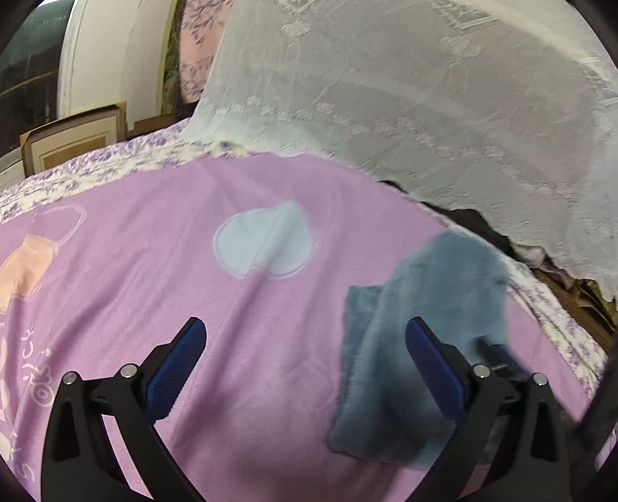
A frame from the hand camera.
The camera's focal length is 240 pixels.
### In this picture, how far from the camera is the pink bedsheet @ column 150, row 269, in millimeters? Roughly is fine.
Approximately 231 millimetres

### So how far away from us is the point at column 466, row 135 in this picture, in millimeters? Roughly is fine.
Approximately 435 millimetres

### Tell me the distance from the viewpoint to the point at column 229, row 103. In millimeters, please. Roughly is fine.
Approximately 627 millimetres

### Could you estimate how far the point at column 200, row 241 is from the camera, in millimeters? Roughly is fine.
Approximately 285 millimetres

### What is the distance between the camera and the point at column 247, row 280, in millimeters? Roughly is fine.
Approximately 234 millimetres

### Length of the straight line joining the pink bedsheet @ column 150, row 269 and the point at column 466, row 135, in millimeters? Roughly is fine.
Approximately 655 millimetres

